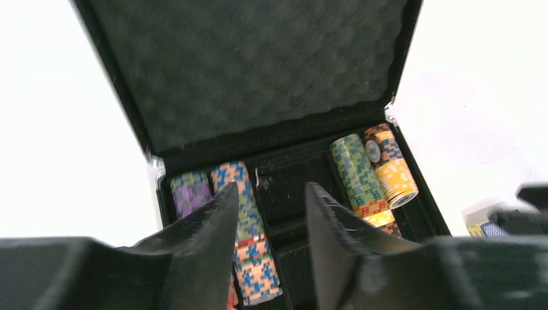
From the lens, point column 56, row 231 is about 0.295 meters away.
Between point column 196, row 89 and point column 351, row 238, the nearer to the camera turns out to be point column 351, row 238.
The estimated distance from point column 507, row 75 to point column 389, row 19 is 0.318 meters.
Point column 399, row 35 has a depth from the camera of 0.301 meters.
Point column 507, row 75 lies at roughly 0.457 meters from the camera.
